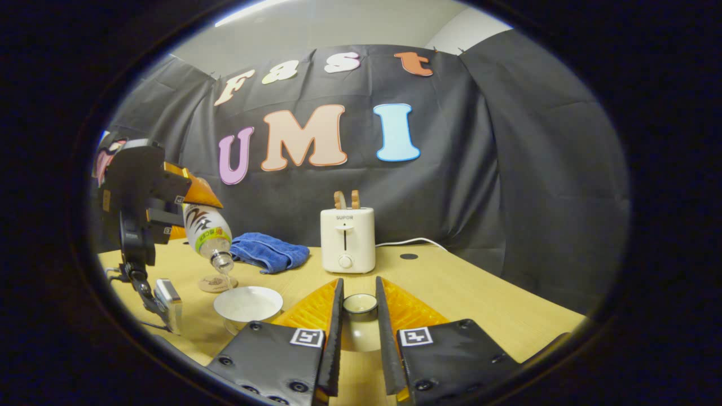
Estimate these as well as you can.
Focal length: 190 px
[request] Please report how much more distance separates the camera from the surface at (x=249, y=120) than from the surface at (x=260, y=268). A rough figure will do.
[reply] 31 centimetres.
[request] Estimate the camera's range to the surface at (x=258, y=266). A rough figure will do.
[reply] Somewhere near 45 centimetres.
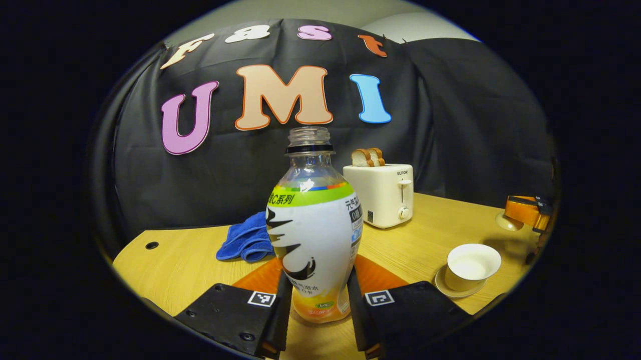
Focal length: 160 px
[request] Please report how much more distance separates the camera from the surface at (x=396, y=135) than from the surface at (x=282, y=265). A rough figure will do.
[reply] 64 centimetres.
[request] Estimate the camera's range to the surface at (x=204, y=127). A rough figure will do.
[reply] Somewhere near 49 centimetres.
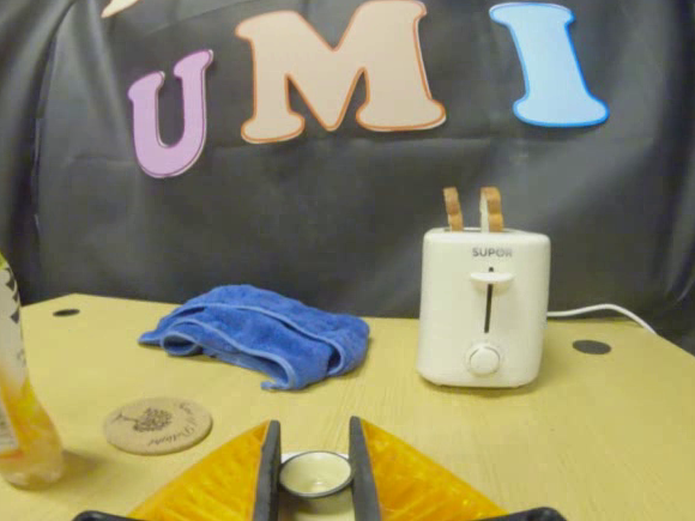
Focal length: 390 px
[request] Estimate the camera's range to the surface at (x=483, y=82). A rough figure will do.
[reply] Somewhere near 61 centimetres.
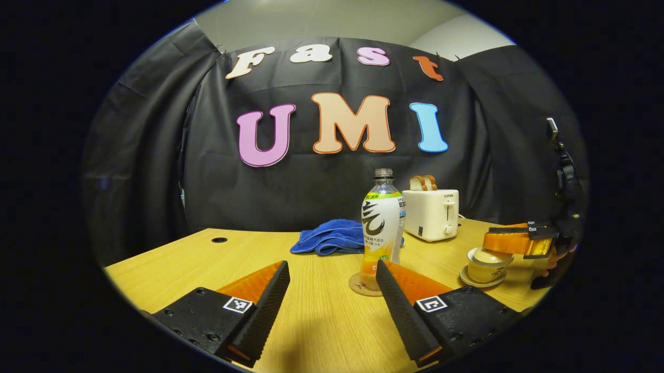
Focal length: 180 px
[request] Estimate the camera's range to the surface at (x=357, y=233). A rough figure will do.
[reply] Somewhere near 45 centimetres.
